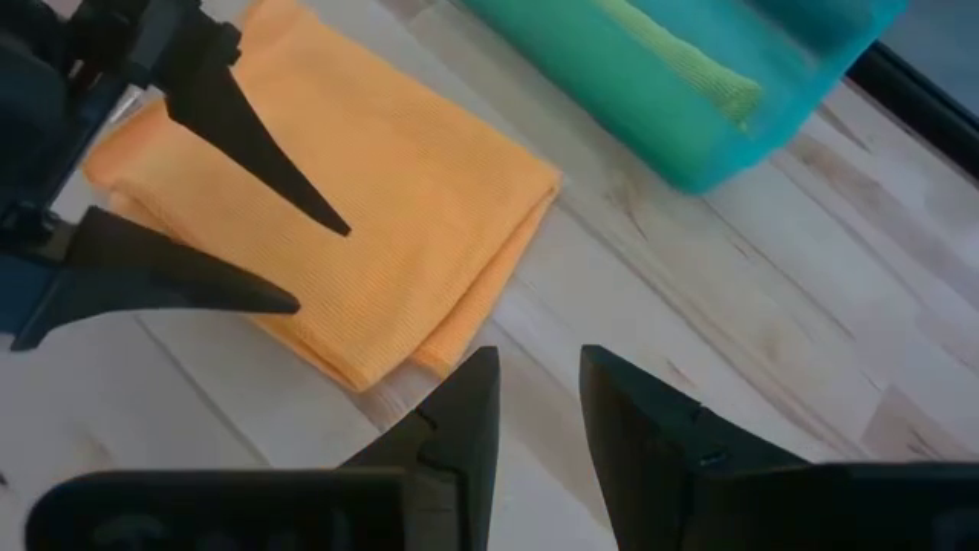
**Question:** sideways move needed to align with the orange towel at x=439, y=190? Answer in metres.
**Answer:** Maybe 0.040m left.

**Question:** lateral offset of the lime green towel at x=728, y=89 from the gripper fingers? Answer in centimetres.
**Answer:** Roughly 11.5cm right.

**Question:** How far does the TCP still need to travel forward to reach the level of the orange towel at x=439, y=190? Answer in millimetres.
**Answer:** 186mm forward.

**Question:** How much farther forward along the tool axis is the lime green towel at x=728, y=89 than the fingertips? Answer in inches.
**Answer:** Around 7.2in forward.

